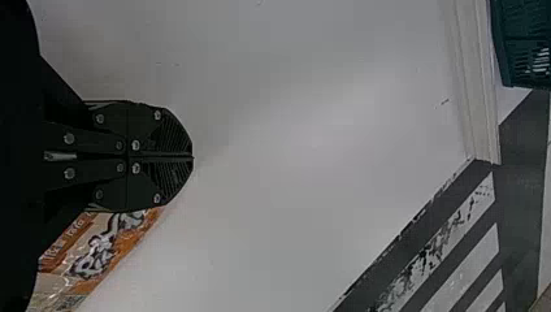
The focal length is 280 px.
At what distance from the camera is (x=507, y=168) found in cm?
238.8

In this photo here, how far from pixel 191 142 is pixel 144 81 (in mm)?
57

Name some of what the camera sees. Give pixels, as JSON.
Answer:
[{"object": "snack bag", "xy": [107, 250]}]

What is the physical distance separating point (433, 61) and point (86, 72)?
0.359 metres

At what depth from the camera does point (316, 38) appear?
0.256 metres

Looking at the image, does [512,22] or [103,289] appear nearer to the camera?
[103,289]

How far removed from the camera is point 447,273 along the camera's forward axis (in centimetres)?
248.6

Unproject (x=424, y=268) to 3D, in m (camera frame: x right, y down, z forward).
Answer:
(1.144, 0.902, 2.222)

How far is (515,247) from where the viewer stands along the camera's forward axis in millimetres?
3192

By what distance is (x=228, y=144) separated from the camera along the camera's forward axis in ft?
0.804

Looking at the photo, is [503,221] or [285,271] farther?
[503,221]

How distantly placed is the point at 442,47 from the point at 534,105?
2.683m

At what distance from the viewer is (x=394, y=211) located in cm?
40.5

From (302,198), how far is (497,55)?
358 mm

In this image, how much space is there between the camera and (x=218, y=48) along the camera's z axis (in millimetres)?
216

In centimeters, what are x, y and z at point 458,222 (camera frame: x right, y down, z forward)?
(143.5, 55.0, 225.6)

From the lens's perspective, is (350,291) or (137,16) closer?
(137,16)

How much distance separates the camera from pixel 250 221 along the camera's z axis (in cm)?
28.3
